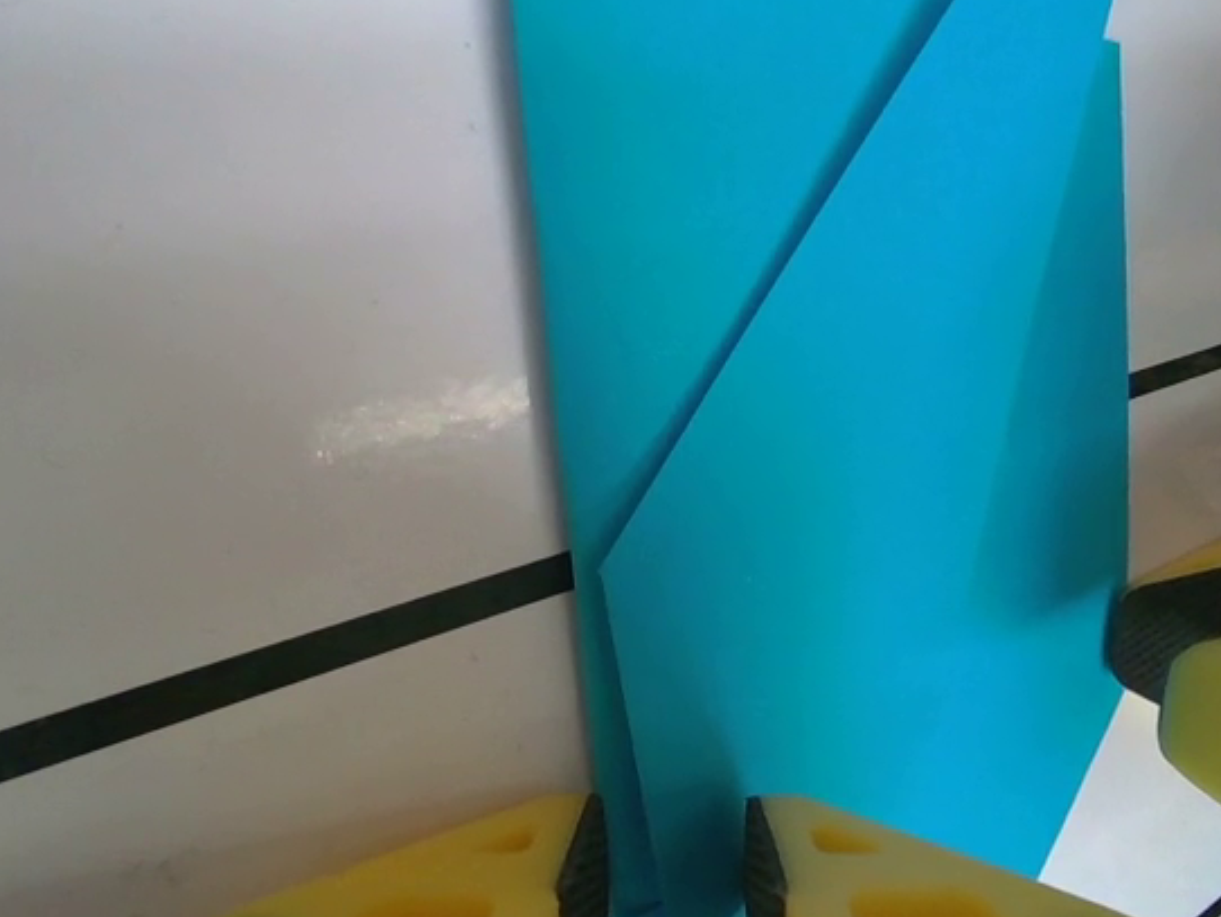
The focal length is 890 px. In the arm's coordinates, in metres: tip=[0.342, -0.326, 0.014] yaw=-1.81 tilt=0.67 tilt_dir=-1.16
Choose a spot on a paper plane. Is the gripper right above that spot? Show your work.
Paper plane: pixel (848, 483)
Where the gripper would land: (660, 824)
Offset right in the picture ~ 0.026 m
Offset up in the picture ~ 0.036 m
Picture right, in the arm's axes = (cos(yaw), sin(yaw)) = (cos(-1.81), sin(-1.81)) = (-0.237, -0.972)
Picture up, in the arm's axes = (-sin(yaw), cos(yaw)) = (0.972, -0.237)
Move = offset right * picture right + offset up * picture up = 0.026 * (-0.237, -0.972) + 0.036 * (0.972, -0.237) = (0.029, -0.034) m
Target = tip + move = (0.342, -0.326) + (0.029, -0.034) = (0.371, -0.360) m
Distance to move = sqrt(0.029**2 + (-0.034)**2) = 0.045 m
Lined up (within 0.02 m)? 0.045 >= 0.02, so no
